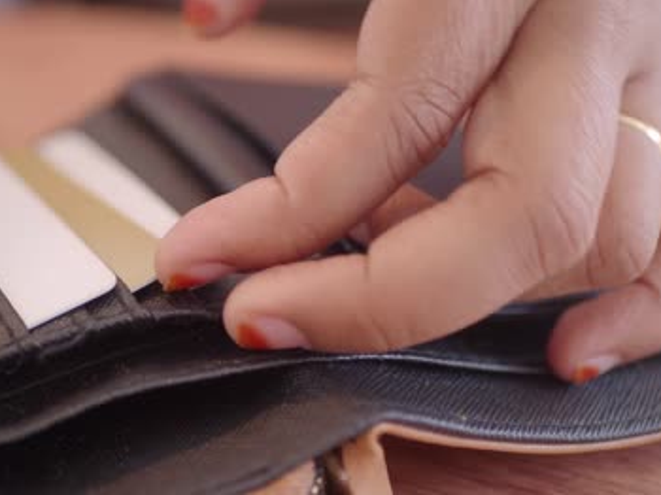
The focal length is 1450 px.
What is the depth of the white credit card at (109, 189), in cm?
28.0
